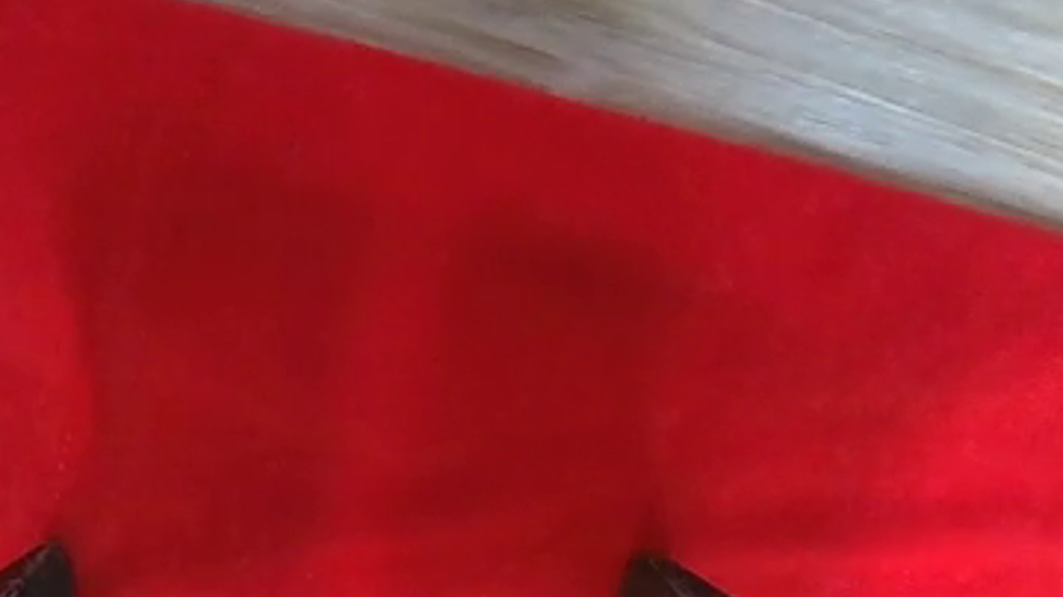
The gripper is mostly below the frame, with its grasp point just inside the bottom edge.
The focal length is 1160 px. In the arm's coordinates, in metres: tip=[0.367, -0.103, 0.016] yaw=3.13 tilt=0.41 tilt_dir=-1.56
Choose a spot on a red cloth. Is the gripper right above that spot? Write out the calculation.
Red cloth: pixel (349, 341)
Spot straight below the gripper: (354, 576)
Error right in the image ≈ 0.000 m
Error up in the image ≈ 0.032 m
Image right, in the arm's axes = (cos(yaw), sin(yaw)) = (cos(3.13), sin(3.13)) = (-1.000, 0.012)
Image up, in the arm's axes = (-sin(yaw), cos(yaw)) = (-0.012, -1.000)
Move = error right · image right + error up · image up = 0.000 · (-1.000, 0.012) + 0.032 · (-0.012, -1.000) = (0.000, -0.032) m
Target = tip + move = (0.367, -0.103) + (0.000, -0.032) = (0.367, -0.135) m
Length of the move = √(0.000² + (-0.032)²) = 0.032 m
Lined up (within 0.02 m)? 0.032 ≥ 0.02, so no
